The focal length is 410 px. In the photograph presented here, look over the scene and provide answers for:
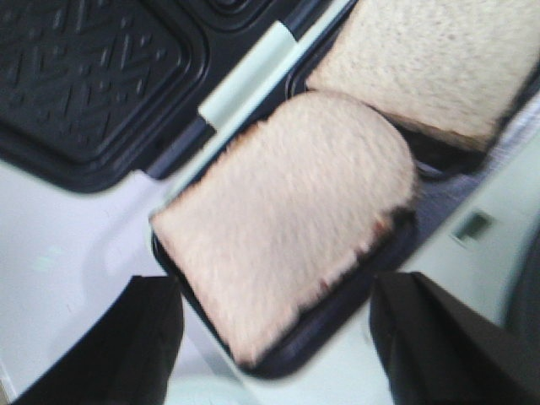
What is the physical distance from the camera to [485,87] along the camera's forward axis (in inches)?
7.74

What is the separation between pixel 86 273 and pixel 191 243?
0.535ft

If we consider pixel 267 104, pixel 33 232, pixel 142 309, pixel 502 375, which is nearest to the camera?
pixel 502 375

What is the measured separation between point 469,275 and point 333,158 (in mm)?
82

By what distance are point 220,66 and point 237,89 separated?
2.0 centimetres

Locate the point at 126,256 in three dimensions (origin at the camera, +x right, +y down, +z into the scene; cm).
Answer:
(-11.4, 5.2, 33.9)

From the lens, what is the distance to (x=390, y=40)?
0.740ft

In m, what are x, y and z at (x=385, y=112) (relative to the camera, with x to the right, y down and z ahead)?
(0.060, -0.041, 0.214)

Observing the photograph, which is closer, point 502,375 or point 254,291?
point 502,375

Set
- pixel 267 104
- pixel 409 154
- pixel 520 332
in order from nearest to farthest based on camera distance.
pixel 520 332 → pixel 409 154 → pixel 267 104

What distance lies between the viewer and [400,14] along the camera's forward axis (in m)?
0.227

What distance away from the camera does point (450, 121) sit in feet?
0.644

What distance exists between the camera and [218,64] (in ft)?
0.841

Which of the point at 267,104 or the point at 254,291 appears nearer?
the point at 254,291

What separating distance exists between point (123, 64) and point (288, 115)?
0.310 ft

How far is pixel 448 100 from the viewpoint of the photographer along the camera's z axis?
201mm

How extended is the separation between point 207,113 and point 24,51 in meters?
0.105

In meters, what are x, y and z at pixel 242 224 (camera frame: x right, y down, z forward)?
(-0.013, 0.017, 0.225)

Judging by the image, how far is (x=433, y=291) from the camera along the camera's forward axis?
0.320 feet

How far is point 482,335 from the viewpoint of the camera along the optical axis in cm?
8.0

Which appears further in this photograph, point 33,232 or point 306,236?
point 33,232

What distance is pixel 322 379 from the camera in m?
0.197
